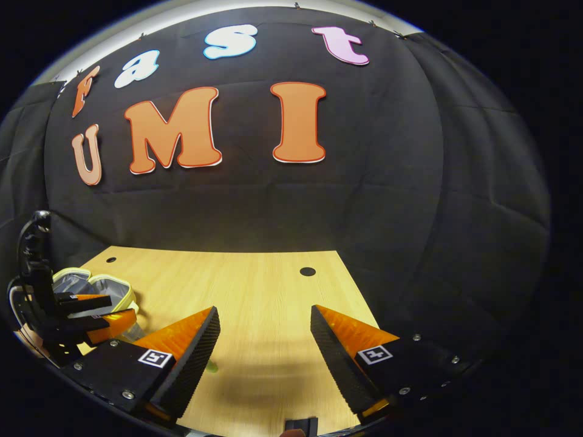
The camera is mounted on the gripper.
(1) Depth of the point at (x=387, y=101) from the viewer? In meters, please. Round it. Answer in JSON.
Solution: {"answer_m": 0.51}
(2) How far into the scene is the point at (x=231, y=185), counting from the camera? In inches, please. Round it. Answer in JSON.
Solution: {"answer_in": 24}
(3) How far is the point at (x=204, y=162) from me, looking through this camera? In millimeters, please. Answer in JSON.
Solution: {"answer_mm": 560}
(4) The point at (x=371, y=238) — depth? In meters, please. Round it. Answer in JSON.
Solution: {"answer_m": 0.73}
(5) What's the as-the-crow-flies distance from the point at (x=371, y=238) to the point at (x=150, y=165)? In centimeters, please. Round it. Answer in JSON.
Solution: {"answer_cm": 89}
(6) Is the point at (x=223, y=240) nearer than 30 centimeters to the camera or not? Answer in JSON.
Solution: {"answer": false}
